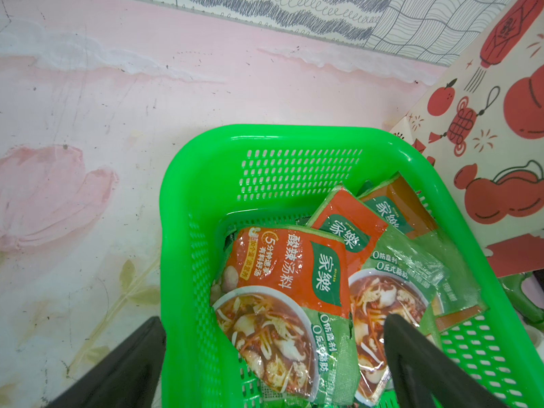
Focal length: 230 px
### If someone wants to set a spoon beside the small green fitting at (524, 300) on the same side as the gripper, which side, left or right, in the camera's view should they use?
Left

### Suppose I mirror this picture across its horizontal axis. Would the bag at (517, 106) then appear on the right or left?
Right

